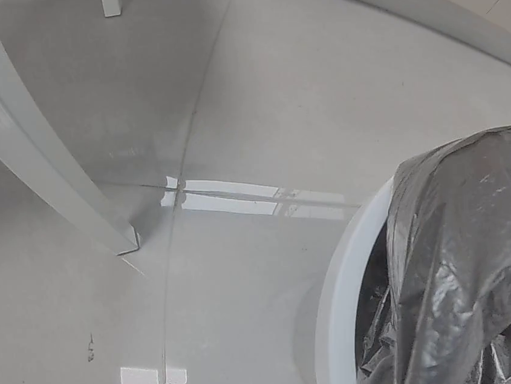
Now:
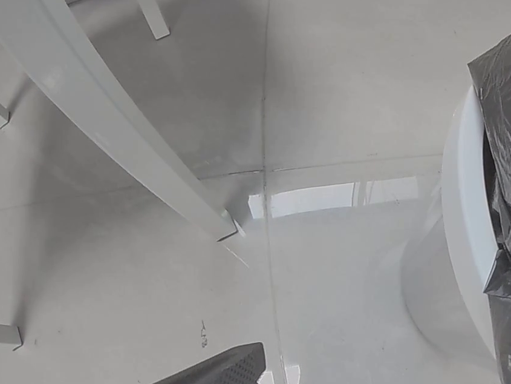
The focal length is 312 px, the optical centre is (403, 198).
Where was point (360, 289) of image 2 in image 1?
[252, 330]
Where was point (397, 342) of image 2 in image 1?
out of view
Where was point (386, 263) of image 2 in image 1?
[282, 308]
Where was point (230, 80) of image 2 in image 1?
[166, 83]
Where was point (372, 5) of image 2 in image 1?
[330, 37]
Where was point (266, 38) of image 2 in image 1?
[214, 46]
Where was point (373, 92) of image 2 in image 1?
[306, 129]
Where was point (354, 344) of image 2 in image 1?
[238, 383]
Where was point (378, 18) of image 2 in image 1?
[331, 52]
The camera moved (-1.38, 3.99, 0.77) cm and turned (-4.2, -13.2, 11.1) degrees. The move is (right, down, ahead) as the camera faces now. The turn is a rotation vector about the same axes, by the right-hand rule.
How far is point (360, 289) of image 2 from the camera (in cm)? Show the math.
Match in image 1: (252, 330)
Lens distortion: too large to triangulate
Depth by eye ~ 32.5 cm
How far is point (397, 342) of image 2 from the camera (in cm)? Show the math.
Match in image 1: out of view, so can't triangulate
Depth by eye ~ 31.1 cm
